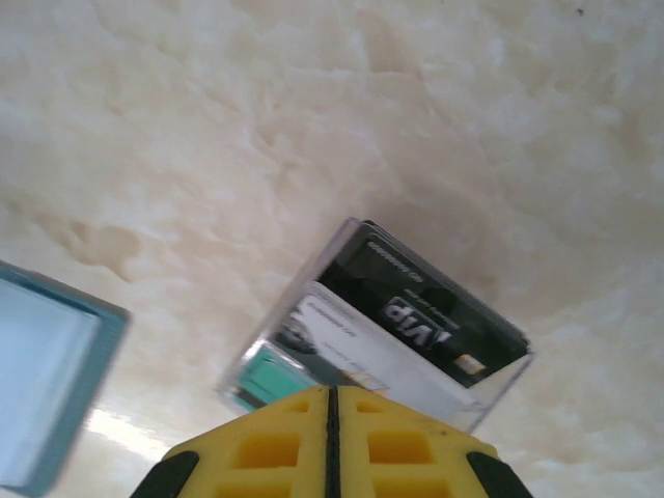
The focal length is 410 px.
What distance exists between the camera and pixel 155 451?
223mm

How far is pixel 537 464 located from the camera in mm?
241

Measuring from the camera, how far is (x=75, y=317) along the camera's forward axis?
0.710 ft

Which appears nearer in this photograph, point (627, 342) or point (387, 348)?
point (387, 348)

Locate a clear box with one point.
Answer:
(375, 331)

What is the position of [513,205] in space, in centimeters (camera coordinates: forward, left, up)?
(24.5, -10.9, 2.9)

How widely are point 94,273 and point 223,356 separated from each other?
0.084 meters

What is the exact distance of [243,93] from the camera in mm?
234

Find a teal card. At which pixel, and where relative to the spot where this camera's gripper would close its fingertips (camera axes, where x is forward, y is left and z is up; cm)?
(271, 376), offset (9.6, 2.9, -2.2)

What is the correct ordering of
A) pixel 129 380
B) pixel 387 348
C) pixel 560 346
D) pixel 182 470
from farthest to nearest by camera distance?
1. pixel 560 346
2. pixel 129 380
3. pixel 387 348
4. pixel 182 470

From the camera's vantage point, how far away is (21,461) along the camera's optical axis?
0.686ft

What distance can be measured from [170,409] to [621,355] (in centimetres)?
27.0

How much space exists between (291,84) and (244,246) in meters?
0.098

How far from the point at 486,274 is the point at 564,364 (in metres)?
0.074

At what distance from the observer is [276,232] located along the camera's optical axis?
0.233m

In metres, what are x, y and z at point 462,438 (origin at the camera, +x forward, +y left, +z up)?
(0.067, -0.021, -0.031)

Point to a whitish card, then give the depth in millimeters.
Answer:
(363, 348), 182 millimeters

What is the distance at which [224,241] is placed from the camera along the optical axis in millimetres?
230

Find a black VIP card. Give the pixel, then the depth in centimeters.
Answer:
(425, 311), 18.0 centimeters

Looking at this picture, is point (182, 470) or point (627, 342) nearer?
point (182, 470)

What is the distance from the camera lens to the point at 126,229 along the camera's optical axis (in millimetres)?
226
